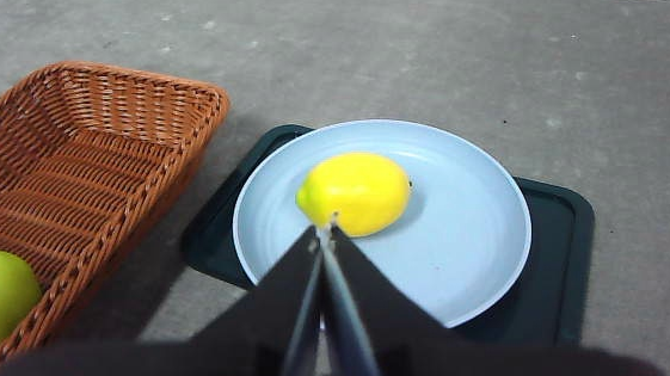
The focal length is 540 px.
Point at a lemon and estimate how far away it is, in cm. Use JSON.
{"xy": [356, 193], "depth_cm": 34.4}
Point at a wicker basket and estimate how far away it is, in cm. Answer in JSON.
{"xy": [62, 150], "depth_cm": 47.7}
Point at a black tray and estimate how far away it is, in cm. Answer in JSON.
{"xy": [558, 267], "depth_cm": 34.9}
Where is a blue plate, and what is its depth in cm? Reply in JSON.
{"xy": [469, 232], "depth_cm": 36.8}
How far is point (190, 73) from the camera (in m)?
0.577
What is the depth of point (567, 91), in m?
0.501
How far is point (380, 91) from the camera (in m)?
0.527
